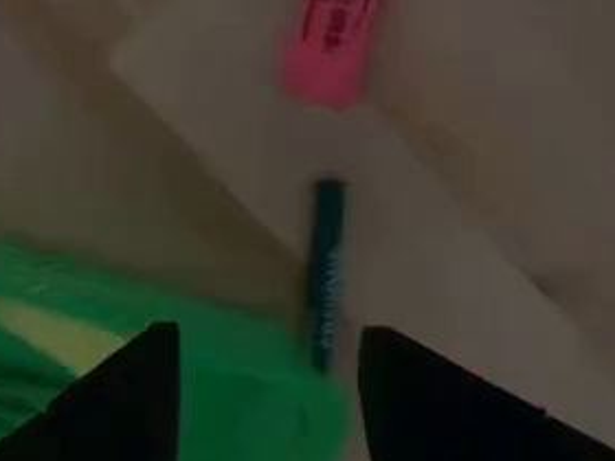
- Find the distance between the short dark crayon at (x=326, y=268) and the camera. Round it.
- Somewhere near 22 centimeters.
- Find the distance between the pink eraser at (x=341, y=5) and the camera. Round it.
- Somewhere near 20 centimeters.
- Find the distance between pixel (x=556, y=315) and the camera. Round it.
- Somewhere near 23 centimeters.
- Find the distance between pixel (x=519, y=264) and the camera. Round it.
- Somewhere near 22 centimeters.
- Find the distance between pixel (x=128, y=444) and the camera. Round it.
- Somewhere near 7 centimeters.
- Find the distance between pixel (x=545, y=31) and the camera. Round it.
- Somewhere near 21 centimeters.
